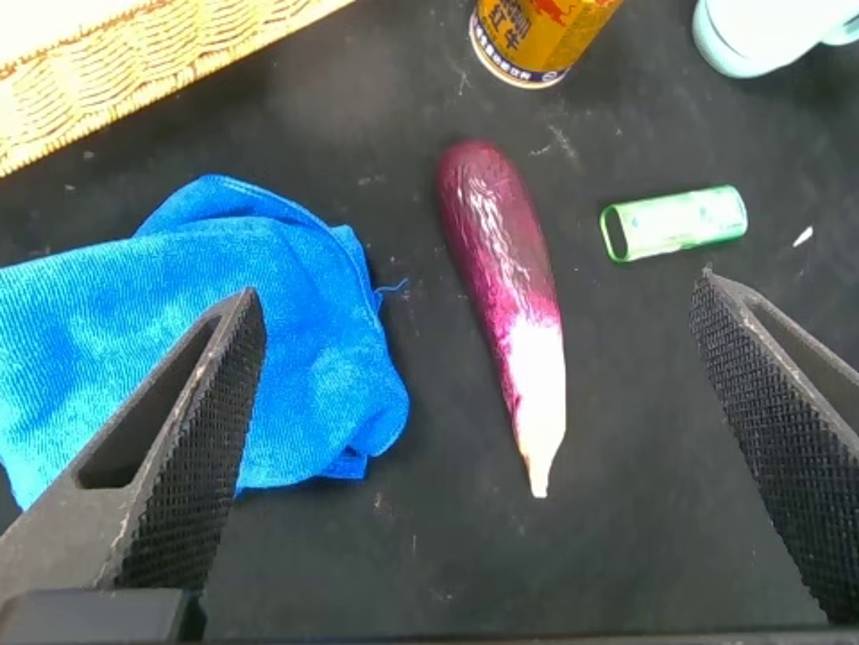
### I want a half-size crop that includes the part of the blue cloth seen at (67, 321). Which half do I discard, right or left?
Right.

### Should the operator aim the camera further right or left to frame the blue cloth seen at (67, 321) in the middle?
Left.

